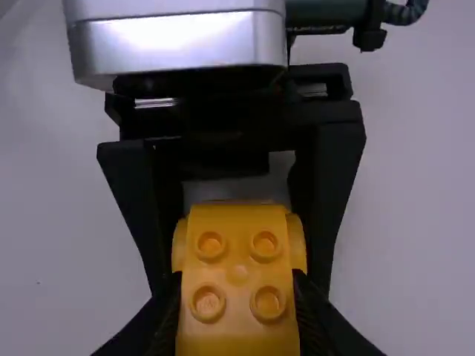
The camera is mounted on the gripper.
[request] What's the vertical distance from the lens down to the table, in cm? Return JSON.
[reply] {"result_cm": 14.2}
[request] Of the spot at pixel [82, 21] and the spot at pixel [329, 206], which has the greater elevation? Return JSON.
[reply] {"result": "spot at pixel [82, 21]"}
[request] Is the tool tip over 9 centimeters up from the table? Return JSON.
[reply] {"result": false}
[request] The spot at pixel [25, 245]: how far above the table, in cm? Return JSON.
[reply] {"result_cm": 0.0}
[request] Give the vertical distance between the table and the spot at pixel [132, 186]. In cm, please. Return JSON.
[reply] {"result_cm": 5.4}
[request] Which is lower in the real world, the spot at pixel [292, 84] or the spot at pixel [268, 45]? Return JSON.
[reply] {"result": "spot at pixel [292, 84]"}
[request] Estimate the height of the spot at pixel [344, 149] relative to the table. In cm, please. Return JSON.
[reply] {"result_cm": 5.7}
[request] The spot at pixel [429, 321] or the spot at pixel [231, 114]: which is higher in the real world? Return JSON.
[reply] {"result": "spot at pixel [231, 114]"}
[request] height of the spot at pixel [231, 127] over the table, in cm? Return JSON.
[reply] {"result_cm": 6.0}
